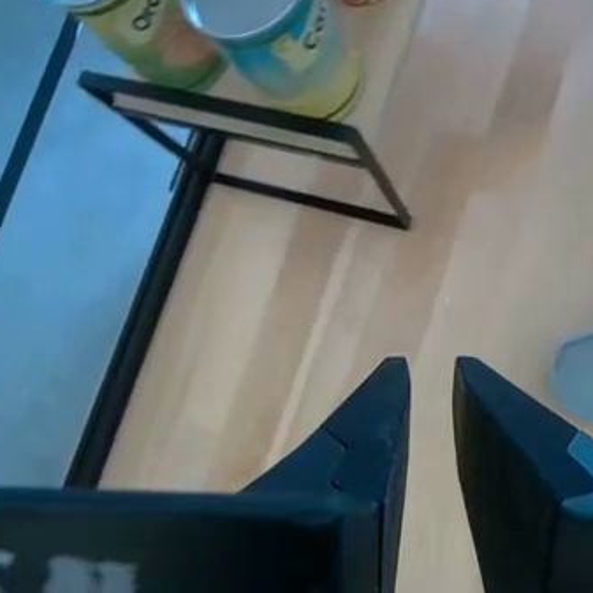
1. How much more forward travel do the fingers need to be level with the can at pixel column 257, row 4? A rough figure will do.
Approx. 0.21 metres.
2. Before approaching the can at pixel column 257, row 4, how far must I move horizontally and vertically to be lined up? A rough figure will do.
Left 0.07 metres / up 0.09 metres.
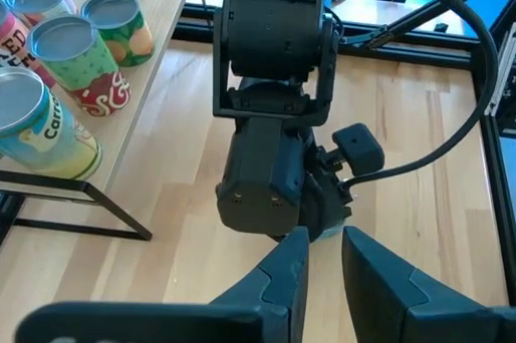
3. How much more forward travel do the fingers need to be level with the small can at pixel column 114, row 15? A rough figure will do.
Approx. 0.32 metres.
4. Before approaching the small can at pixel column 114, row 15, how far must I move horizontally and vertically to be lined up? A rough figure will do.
Left 0.22 metres / up 0.11 metres.
